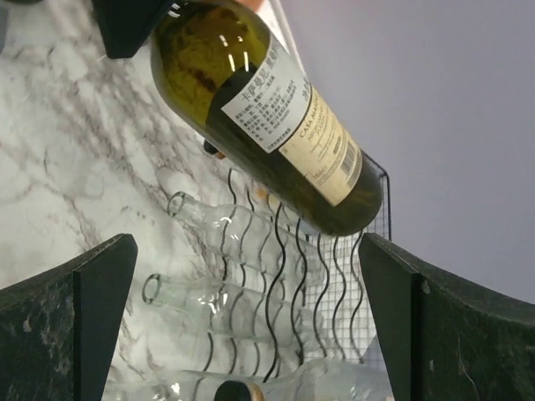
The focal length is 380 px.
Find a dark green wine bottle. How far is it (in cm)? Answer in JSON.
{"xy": [233, 83], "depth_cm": 20.3}
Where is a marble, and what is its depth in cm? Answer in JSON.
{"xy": [43, 153], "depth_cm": 36.4}
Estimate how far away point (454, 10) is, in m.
0.596
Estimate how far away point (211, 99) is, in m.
0.205
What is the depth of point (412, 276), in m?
0.099
